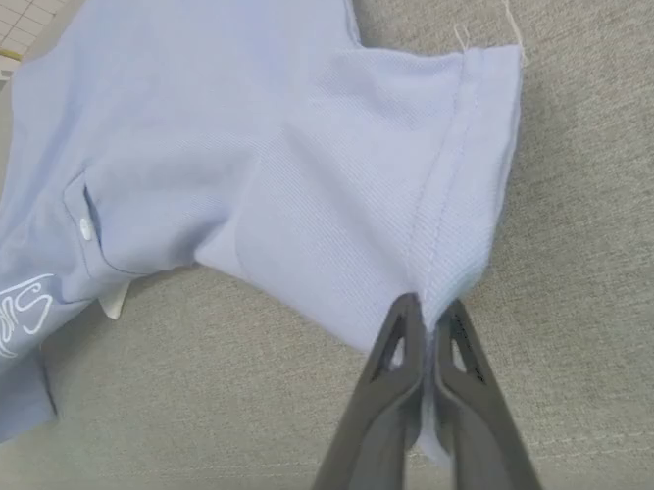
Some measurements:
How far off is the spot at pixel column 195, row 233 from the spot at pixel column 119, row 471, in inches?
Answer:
My estimate is 7.8 inches.
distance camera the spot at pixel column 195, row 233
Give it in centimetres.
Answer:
The spot at pixel column 195, row 233 sits about 24.2 centimetres away.
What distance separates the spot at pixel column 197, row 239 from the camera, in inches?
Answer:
About 9.7 inches from the camera.
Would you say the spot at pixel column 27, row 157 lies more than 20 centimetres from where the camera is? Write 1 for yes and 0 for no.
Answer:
1
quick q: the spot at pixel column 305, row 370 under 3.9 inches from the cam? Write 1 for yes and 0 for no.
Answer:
0
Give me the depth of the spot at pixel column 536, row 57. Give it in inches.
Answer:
Roughly 6.2 inches.
